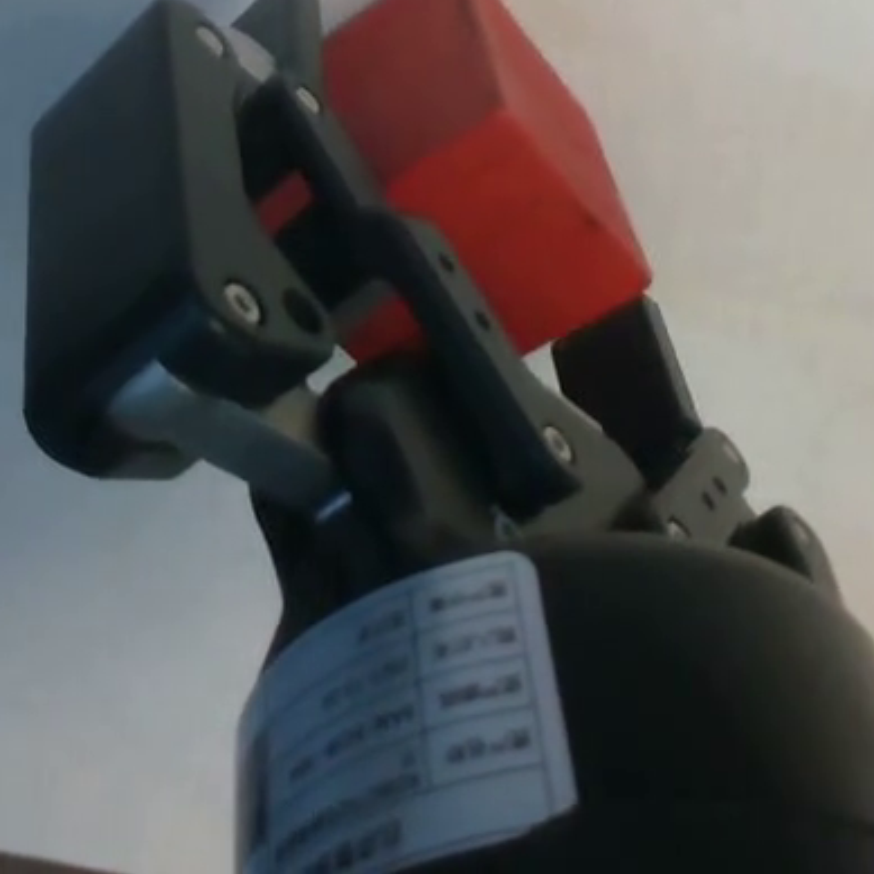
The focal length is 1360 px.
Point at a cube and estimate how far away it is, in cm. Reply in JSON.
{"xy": [493, 169], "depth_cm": 20.6}
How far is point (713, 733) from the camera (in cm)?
10.9
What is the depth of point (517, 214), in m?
0.211
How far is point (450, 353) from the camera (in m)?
0.160
